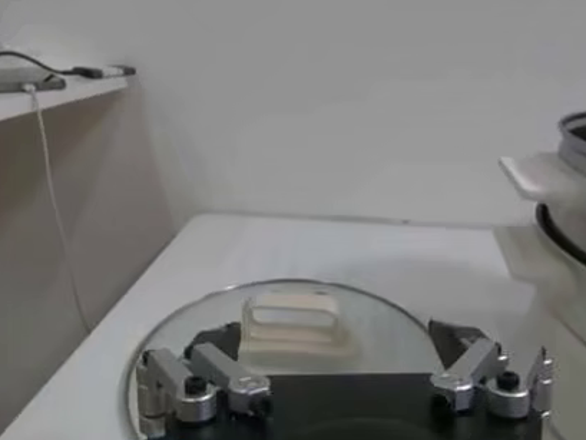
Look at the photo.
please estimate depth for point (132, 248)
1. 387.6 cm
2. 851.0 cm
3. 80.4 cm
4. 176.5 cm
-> 3. 80.4 cm
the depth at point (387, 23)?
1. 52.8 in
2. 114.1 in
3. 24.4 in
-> 3. 24.4 in
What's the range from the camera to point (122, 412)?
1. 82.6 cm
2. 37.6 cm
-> 2. 37.6 cm
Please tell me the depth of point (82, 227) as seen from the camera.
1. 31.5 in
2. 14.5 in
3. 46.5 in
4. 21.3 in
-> 1. 31.5 in
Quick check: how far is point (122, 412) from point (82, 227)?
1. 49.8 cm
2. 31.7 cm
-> 1. 49.8 cm
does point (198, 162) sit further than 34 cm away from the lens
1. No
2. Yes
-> 2. Yes
